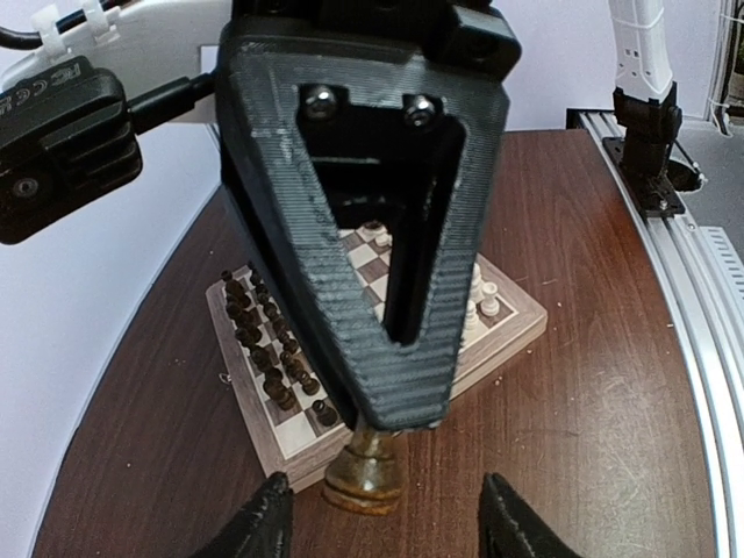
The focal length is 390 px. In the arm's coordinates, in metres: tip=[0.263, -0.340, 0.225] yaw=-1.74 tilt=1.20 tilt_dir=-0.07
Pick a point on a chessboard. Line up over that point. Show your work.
Chessboard: pixel (295, 442)
Going straight down, the gripper lands at: (387, 492)
Error right in the image ≈ -0.126 m
Error up in the image ≈ 0.093 m
Image right, in the arm's axes = (cos(yaw), sin(yaw)) = (cos(-1.74), sin(-1.74)) = (-0.168, -0.986)
Image up, in the arm's axes = (-sin(yaw), cos(yaw)) = (0.986, -0.168)
Move = error right · image right + error up · image up = -0.126 · (-0.168, -0.986) + 0.093 · (0.986, -0.168) = (0.113, 0.109) m
New position = tip + move = (0.263, -0.340) + (0.113, 0.109) = (0.376, -0.231) m
Length of the move = √(0.113² + 0.109²) = 0.157 m
Lined up already (within 0.02 m)? 0.157 ≥ 0.02, so no
